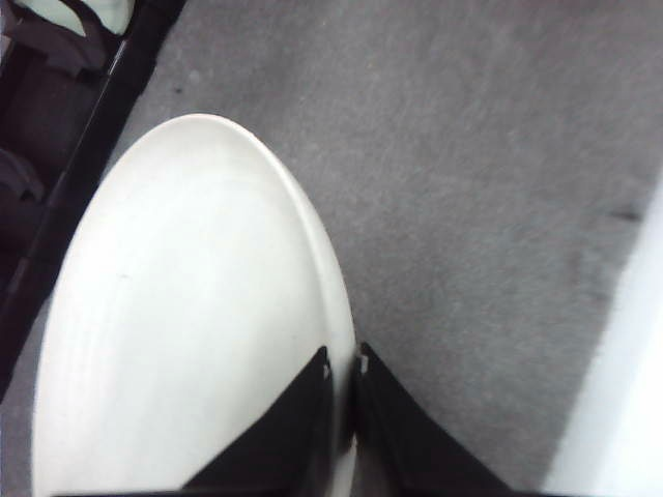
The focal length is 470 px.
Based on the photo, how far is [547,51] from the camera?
0.695 feet

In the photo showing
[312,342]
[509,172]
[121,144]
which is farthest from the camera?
[121,144]

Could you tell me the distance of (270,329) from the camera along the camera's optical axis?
0.158m

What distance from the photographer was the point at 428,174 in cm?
22.2

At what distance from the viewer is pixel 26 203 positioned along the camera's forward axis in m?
0.292

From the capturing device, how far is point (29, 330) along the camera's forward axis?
0.302m

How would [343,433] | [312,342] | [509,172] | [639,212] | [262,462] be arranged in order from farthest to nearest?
[509,172]
[639,212]
[312,342]
[343,433]
[262,462]

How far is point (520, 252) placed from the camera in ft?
0.663

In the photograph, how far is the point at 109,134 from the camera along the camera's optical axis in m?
0.293

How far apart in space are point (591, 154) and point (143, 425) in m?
0.217

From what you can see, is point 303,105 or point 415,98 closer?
point 415,98

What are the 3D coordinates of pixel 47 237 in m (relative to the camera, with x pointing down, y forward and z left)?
(-0.006, 0.289, 0.182)

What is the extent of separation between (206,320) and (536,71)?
7.02 inches

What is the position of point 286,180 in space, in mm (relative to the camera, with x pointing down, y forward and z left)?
(-19, 131, 16)

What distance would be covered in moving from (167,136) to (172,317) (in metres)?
0.075

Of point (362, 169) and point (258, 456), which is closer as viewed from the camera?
point (258, 456)

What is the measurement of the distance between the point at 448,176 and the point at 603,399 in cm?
11.1

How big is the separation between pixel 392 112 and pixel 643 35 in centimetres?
11.1

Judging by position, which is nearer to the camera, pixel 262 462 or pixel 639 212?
pixel 262 462

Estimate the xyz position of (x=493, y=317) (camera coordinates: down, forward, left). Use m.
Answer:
(0.030, 0.202, -0.064)

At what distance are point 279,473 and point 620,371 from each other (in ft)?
0.521

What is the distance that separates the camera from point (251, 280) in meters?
0.167

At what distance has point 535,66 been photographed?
0.698 feet
